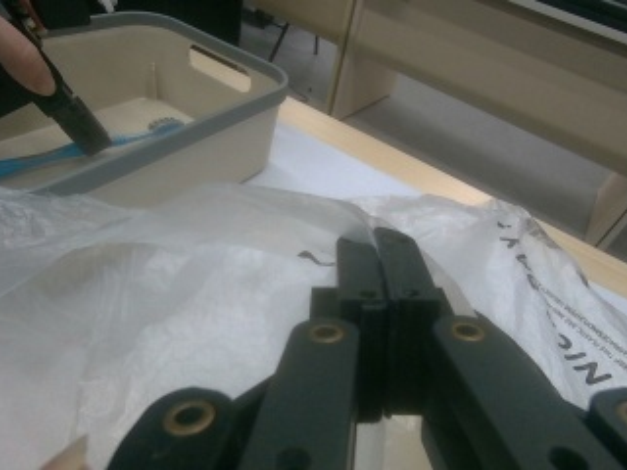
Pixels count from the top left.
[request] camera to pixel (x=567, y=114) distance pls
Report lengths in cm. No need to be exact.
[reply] 139 centimetres
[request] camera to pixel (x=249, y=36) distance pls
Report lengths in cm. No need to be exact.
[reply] 246 centimetres
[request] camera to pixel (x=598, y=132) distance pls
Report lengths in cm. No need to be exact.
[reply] 136 centimetres
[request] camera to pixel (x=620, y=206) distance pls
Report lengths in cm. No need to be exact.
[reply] 146 centimetres
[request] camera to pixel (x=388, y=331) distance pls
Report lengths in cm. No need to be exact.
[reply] 8 centimetres
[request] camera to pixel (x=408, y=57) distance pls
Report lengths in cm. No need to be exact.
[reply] 160 centimetres
